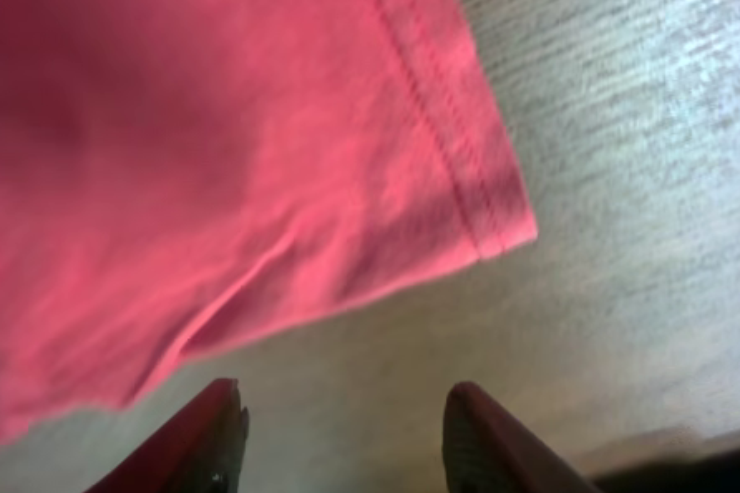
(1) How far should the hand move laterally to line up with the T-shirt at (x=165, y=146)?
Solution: Left 1.6 inches
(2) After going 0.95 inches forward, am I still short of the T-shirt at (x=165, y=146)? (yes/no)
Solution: Yes
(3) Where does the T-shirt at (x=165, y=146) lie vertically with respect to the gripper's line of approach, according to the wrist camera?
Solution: Up 1.3 inches
